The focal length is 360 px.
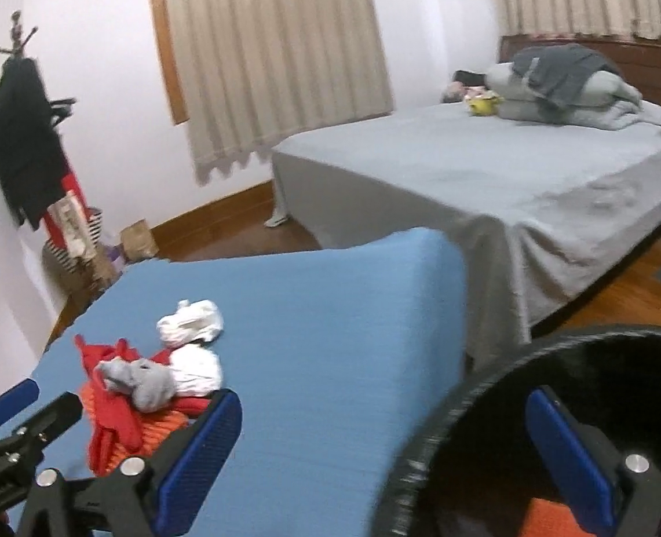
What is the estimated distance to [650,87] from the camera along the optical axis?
132.0 cm

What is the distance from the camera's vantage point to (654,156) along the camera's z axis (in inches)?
34.21

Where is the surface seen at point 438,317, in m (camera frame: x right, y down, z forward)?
(0.113, 0.051, 0.360)

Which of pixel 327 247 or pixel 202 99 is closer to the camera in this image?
pixel 327 247

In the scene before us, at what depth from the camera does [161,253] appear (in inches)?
91.64

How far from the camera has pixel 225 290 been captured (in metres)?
0.466

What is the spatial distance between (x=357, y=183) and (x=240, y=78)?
63.43 inches

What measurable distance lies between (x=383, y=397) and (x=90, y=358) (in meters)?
0.295

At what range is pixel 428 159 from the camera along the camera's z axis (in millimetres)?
997

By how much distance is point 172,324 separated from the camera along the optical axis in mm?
354

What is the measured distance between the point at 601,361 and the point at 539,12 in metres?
2.920

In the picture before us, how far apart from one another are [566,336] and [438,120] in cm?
172.2

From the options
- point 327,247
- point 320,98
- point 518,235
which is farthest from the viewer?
point 320,98

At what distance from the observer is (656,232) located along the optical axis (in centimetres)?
112.8

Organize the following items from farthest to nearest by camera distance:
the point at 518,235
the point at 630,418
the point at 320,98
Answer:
1. the point at 320,98
2. the point at 518,235
3. the point at 630,418

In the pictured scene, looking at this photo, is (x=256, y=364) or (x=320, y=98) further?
(x=320, y=98)

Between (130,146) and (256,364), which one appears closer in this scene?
(256,364)

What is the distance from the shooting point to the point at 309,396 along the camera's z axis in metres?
0.276

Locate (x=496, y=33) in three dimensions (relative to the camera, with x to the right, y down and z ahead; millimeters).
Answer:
(1336, -2092, 2353)

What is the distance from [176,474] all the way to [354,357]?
244mm

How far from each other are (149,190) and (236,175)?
2.145ft

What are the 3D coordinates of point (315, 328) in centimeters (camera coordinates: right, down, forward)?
(-1.6, 6.0, 35.2)

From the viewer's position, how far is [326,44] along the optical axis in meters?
2.271
